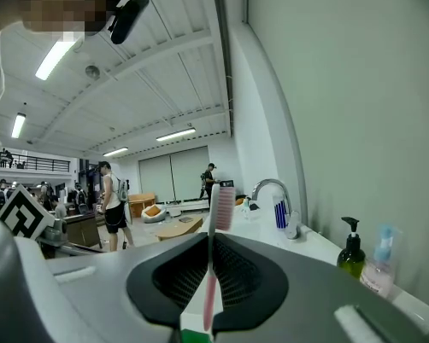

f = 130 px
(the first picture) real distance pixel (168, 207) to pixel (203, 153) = 2.36 metres
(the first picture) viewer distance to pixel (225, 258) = 0.08 metres
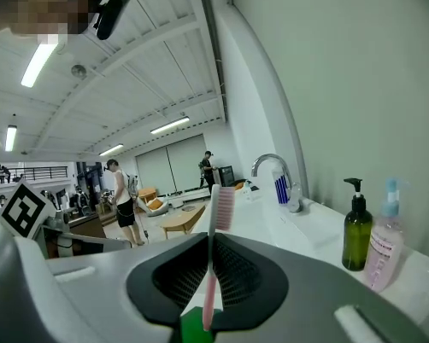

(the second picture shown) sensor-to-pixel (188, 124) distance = 4.29 metres
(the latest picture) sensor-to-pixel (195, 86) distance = 2.56 metres
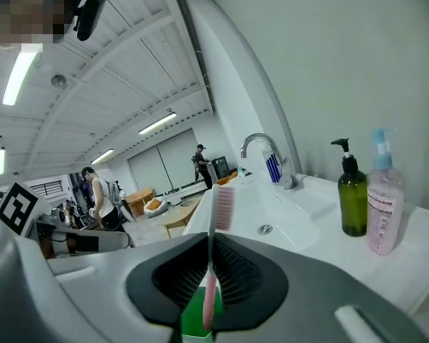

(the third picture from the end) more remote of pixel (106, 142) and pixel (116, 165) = Pixel (116, 165)
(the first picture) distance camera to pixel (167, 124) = 3.24 metres
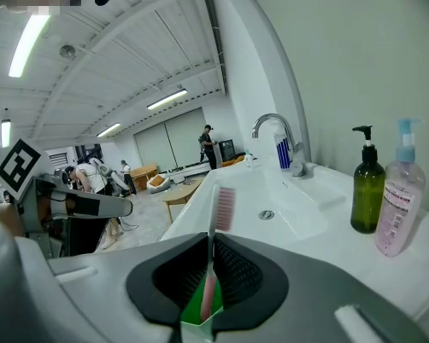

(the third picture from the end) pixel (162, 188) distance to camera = 4.61 metres
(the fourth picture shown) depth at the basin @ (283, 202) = 0.49 metres
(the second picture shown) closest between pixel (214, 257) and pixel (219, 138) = Pixel (214, 257)
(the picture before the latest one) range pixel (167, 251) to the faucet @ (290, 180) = 0.46 metres
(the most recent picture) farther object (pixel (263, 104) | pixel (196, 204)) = Pixel (263, 104)
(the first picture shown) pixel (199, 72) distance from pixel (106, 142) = 3.93 metres
